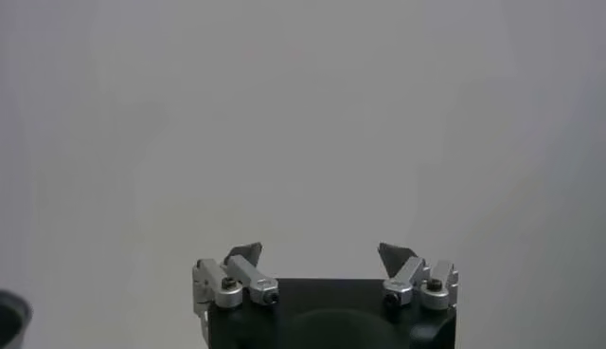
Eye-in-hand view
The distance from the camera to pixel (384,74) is 42 cm.
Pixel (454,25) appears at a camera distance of 41 cm.
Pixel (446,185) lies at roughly 42 cm from the camera.
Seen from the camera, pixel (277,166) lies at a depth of 44 cm.
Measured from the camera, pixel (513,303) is 42 cm away.
